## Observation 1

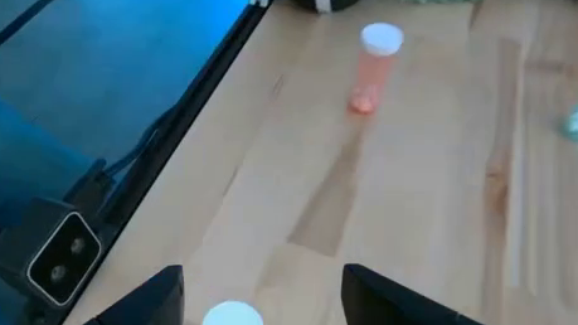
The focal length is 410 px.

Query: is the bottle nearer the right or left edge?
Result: right
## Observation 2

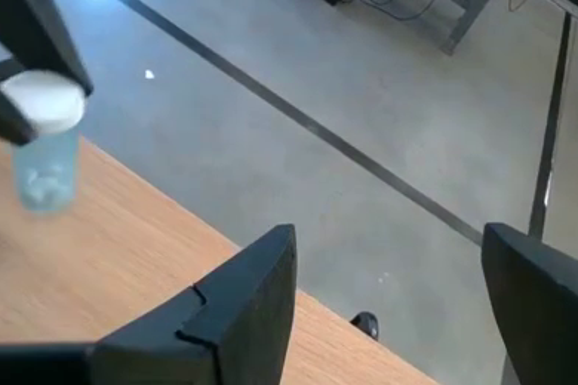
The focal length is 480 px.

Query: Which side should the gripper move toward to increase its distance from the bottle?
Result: right
